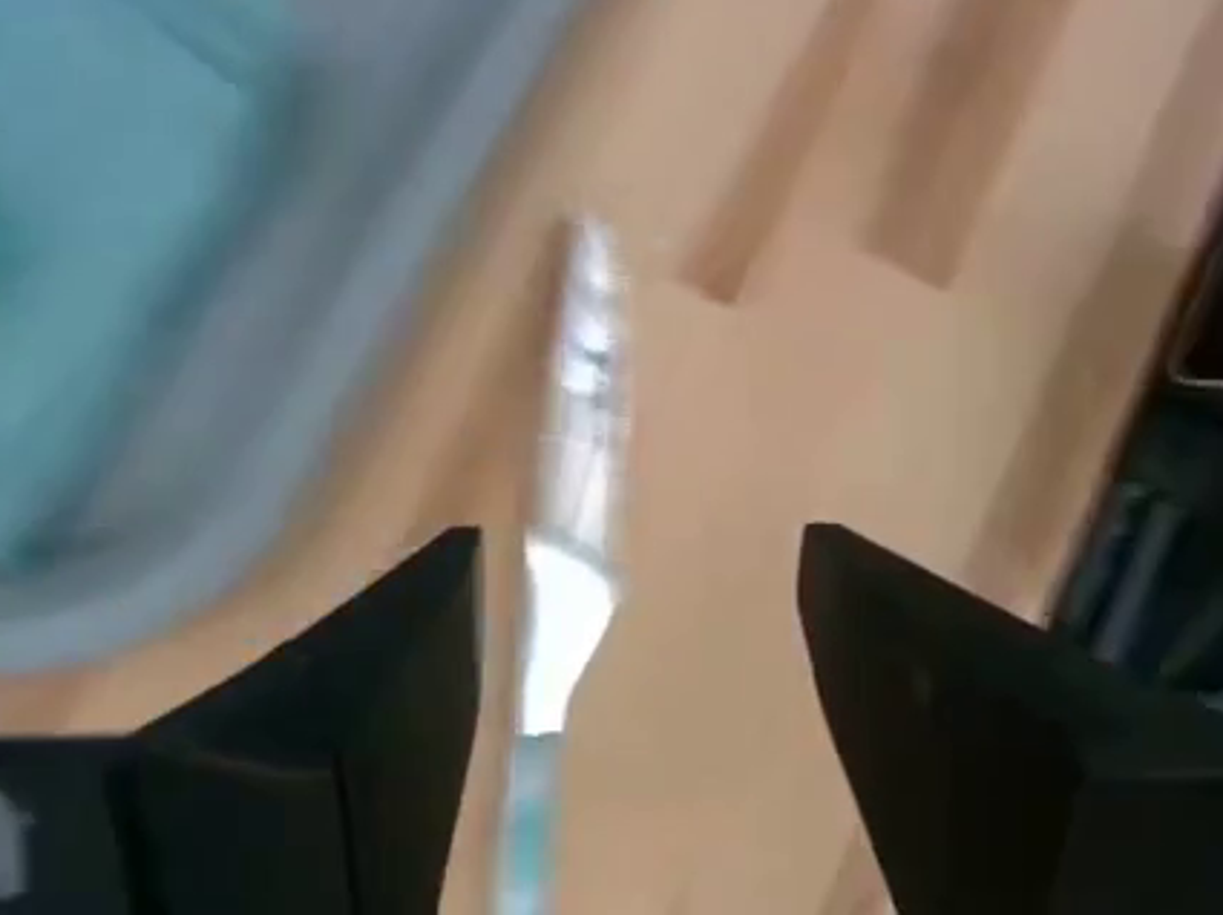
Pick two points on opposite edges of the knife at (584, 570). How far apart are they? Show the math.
Actual span ≈ 2.1 cm
Edges: (525, 565), (620, 574)
Apparent span = √((620 − 525)² + (574 − 565)²) = 95 px
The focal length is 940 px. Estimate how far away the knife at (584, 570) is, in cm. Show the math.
Depth = focal length × actual span ÷ apparent span = 940 × 2.1 ÷ 95 = 20.8 cm
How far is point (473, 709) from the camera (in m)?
0.095
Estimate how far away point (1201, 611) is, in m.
0.206
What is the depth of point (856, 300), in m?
0.213
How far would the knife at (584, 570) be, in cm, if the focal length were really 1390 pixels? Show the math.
Depth = focal length × actual span ÷ apparent span = 1390 × 2.1 ÷ 95 = 30.7 cm
